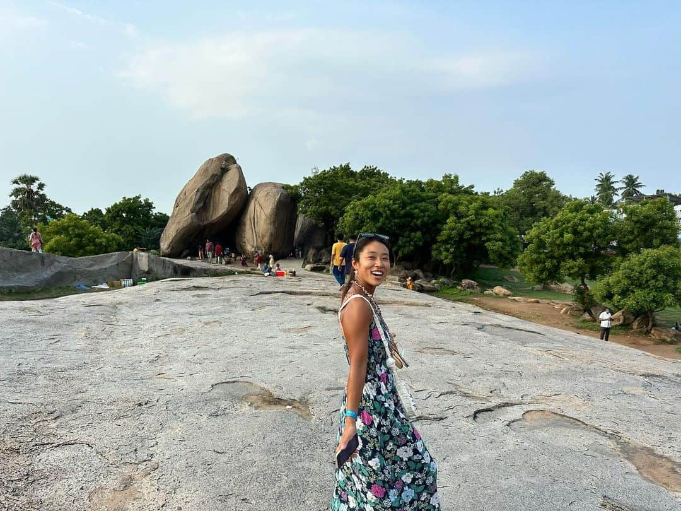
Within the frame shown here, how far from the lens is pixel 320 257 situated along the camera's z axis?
1116 inches

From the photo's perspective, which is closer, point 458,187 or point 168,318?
point 168,318

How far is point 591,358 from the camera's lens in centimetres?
617

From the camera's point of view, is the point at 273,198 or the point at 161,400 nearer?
the point at 161,400

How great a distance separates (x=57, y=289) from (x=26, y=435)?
1431cm

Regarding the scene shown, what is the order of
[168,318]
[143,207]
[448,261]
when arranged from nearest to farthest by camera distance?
[168,318]
[448,261]
[143,207]

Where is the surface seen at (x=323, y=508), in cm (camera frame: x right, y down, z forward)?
(-10, 145, 262)

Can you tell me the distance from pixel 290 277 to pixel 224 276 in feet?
9.19

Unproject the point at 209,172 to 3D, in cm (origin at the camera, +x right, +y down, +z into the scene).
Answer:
(-805, -508, 2805)

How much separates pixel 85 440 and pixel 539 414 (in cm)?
372

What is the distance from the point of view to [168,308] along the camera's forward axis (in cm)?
904

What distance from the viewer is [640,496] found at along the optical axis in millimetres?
2797

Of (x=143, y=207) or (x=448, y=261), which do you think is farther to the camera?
(x=143, y=207)

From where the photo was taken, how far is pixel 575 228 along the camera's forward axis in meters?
16.2

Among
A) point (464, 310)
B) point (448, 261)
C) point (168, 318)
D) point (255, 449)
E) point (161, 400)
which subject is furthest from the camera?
point (448, 261)

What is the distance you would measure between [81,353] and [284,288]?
6.47 metres

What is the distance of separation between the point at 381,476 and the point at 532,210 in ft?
129

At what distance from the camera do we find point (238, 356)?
565cm

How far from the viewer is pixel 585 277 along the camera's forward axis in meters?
16.5

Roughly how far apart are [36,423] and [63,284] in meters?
14.6

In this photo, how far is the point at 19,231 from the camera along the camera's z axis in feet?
129

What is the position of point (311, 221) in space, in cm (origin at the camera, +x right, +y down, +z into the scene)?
(-181, -217, 2891)

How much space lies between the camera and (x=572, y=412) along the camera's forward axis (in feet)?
13.8
